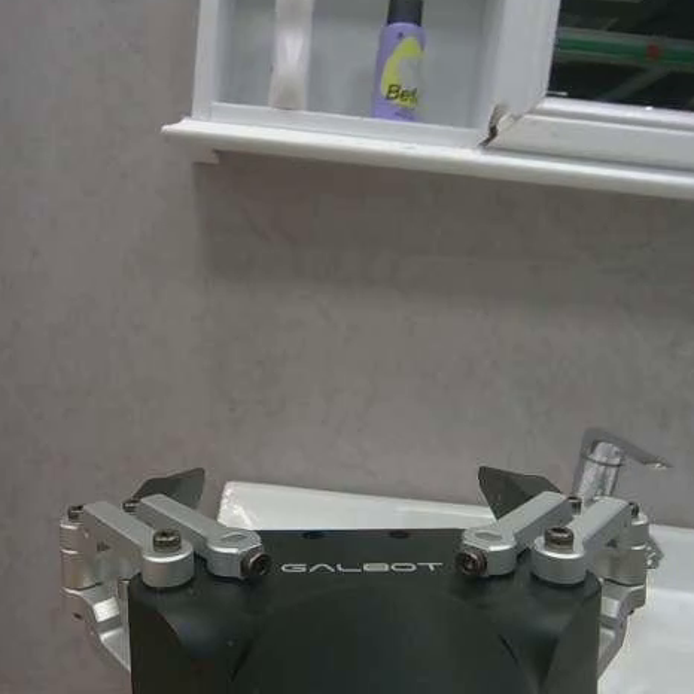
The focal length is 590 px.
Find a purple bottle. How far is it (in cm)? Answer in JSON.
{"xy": [396, 90], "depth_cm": 55.6}
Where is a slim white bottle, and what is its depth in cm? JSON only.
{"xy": [288, 30], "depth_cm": 54.0}
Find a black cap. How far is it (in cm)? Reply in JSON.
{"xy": [404, 5], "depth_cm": 55.3}
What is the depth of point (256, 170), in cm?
64.8
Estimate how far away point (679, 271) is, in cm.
65.3
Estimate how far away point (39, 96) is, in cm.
64.5
